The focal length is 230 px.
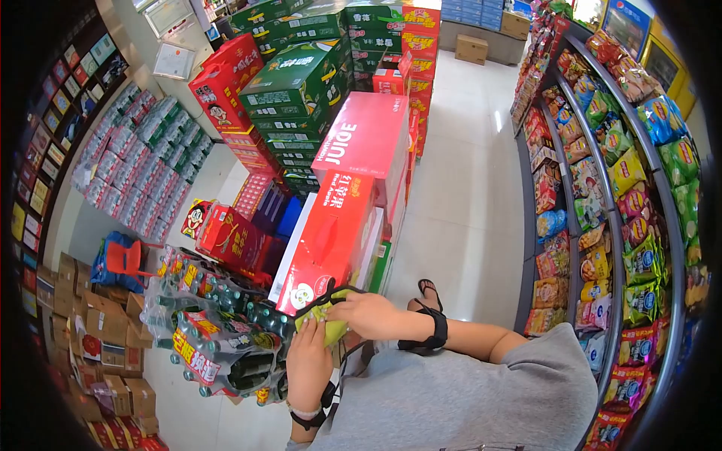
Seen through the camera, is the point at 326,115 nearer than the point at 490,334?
No

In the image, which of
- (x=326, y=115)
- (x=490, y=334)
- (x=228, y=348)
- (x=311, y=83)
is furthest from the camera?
(x=326, y=115)

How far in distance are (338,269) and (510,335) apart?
362mm

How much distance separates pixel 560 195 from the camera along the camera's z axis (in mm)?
1385

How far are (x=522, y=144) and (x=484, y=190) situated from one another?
63.3 cm

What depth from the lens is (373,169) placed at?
1.961 feet

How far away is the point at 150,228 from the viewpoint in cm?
189.5

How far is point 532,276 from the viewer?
1.160 m

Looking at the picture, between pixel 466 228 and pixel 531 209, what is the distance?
0.539m

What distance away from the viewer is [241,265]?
1.103 meters

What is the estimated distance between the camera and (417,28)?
74.5cm

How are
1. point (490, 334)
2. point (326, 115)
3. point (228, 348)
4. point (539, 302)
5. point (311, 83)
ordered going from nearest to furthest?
point (490, 334), point (228, 348), point (311, 83), point (326, 115), point (539, 302)

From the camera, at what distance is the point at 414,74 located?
0.983 metres

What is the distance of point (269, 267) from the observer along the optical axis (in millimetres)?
1269

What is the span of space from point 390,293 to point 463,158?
135.2 cm

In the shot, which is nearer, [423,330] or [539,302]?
[423,330]

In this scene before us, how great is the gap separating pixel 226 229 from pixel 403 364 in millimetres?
947

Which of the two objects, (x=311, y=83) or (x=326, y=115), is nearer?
(x=311, y=83)

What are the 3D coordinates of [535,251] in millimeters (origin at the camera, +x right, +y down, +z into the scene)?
(1127, 246, 1224)

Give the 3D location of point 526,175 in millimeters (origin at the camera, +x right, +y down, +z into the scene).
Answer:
(1306, -314, 1529)

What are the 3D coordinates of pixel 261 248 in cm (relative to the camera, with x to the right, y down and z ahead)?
(-60.2, 20.2, 123.7)

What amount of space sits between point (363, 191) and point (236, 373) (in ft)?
1.882

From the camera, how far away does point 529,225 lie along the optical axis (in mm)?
1378
